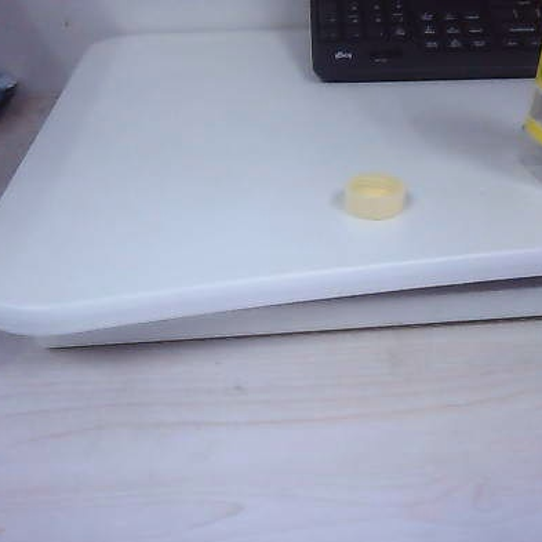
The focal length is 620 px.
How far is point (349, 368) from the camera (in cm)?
33.6
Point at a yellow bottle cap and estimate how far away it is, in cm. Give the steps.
Pixel: (375, 197)
Endpoints: (342, 196), (404, 196)
Apparent size = 404 - 342 = 62 px
Real size ≈ 3.4 cm
Distance = focal length * real size / apparent size = 620 * 3.4 / 62 = 34.0 cm
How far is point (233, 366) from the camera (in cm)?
34.0
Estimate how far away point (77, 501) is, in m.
0.274
